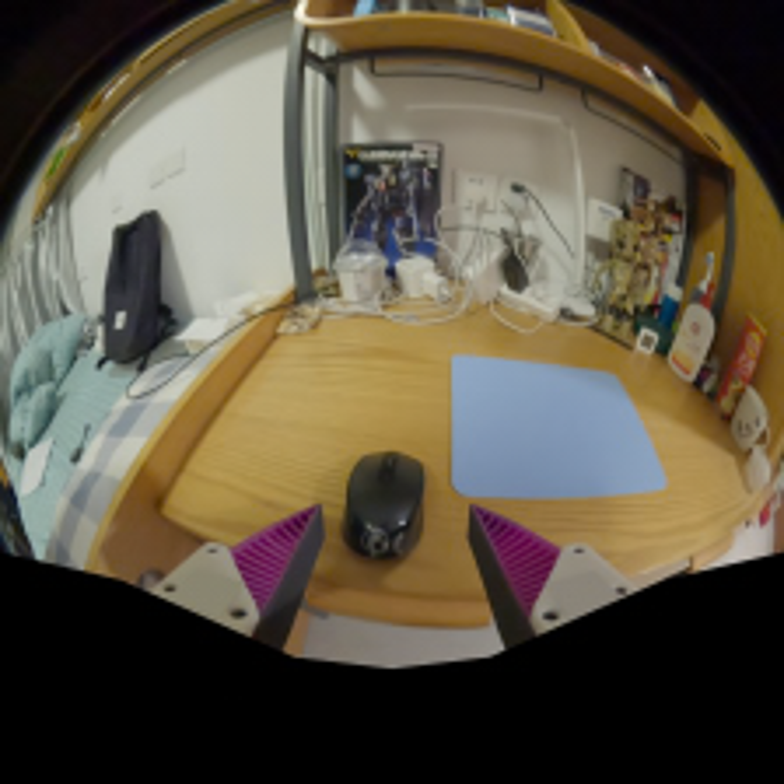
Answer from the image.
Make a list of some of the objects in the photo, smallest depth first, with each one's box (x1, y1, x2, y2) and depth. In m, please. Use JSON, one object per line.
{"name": "black computer mouse", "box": [343, 452, 424, 560], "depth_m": 0.226}
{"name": "blue mouse pad", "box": [452, 357, 665, 500], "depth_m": 0.307}
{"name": "book", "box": [340, 140, 441, 270], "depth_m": 0.508}
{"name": "white power strip", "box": [497, 284, 560, 322], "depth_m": 0.512}
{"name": "white power adapter", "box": [396, 256, 434, 298], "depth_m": 0.529}

